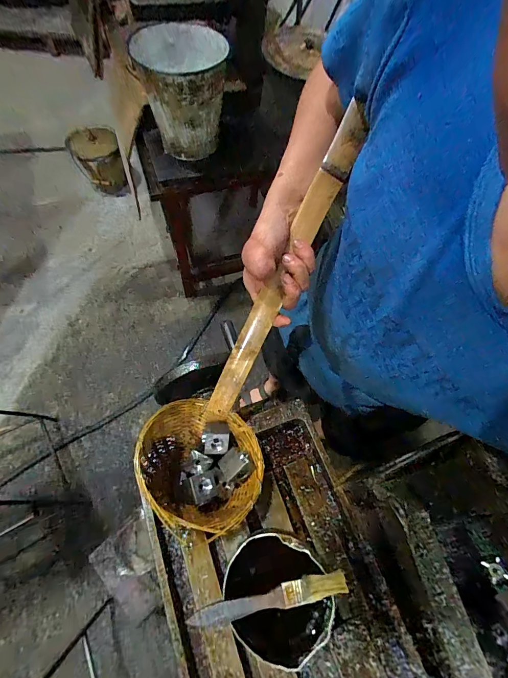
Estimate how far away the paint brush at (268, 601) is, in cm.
31.6
